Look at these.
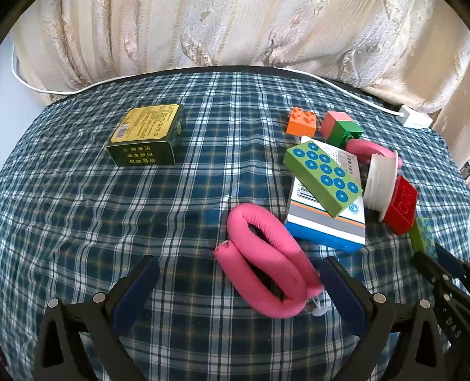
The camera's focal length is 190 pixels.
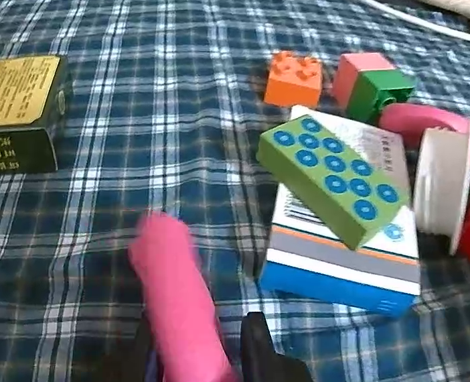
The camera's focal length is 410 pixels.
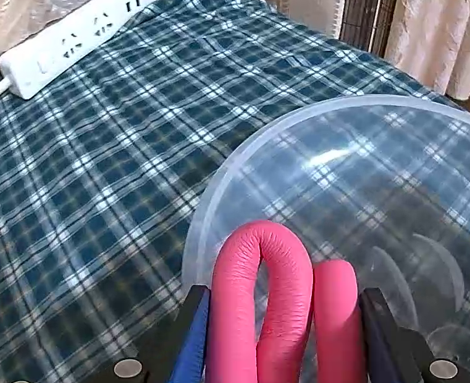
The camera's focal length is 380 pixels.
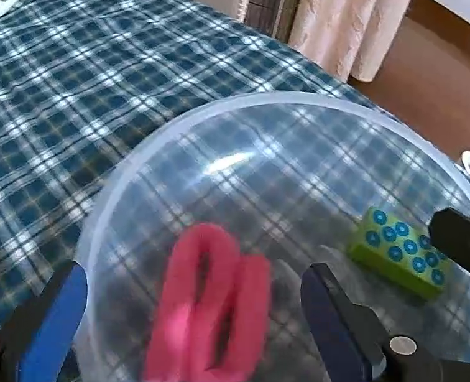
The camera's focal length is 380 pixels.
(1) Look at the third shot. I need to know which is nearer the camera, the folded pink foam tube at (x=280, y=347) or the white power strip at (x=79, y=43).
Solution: folded pink foam tube
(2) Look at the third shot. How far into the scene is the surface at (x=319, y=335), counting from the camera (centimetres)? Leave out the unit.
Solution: 10.1
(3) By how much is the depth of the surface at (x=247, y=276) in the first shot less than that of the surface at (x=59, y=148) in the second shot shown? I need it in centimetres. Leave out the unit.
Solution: 9.2
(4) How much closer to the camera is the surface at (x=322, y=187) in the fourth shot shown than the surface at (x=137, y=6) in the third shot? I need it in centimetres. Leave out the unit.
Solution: 14.2
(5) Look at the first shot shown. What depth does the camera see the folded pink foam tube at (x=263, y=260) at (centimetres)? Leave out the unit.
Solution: 10.6
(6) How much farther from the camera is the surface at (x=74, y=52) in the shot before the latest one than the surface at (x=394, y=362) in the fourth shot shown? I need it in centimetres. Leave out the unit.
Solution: 25.9
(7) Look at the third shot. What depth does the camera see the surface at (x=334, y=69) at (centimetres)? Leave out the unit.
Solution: 29.7
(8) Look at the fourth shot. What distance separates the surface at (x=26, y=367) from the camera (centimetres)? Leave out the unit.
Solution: 6.7
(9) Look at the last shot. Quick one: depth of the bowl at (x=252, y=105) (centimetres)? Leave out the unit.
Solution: 21.4
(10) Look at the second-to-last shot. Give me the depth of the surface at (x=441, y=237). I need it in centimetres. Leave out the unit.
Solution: 19.6
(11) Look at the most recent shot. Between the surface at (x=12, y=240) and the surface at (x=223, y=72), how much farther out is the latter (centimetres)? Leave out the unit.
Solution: 9.8
